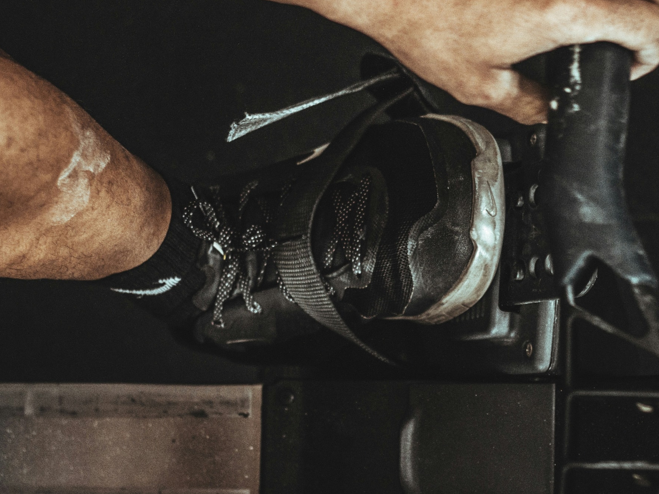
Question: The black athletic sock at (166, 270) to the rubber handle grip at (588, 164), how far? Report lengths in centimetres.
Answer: 35.6 cm

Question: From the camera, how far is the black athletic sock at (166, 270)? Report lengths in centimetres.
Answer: 82.5 cm

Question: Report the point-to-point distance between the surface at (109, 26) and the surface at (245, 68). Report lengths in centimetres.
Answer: 13.7 cm

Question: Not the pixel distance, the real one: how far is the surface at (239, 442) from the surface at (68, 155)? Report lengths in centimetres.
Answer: 33.2 cm

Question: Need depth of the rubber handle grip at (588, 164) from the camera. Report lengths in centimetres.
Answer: 62.7 cm

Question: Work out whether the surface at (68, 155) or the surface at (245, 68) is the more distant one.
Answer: the surface at (245, 68)

